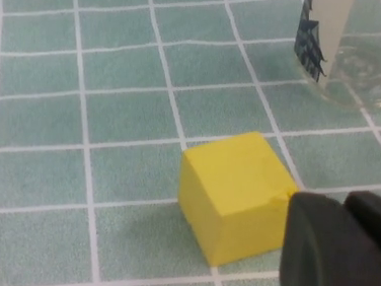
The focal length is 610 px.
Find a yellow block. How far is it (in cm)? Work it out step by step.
Pixel: (233, 197)
Endpoints: (223, 139), (255, 256)
Apparent size = √((255 - 223)² + (256 - 139)²) = 121 px
Physical size ≈ 4.9 cm
Depth = focal length · physical size / apparent size = 610 · 4.9 / 121 = 24.7 cm
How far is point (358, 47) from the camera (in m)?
0.336
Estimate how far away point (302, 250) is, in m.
0.090
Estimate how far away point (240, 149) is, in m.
0.243
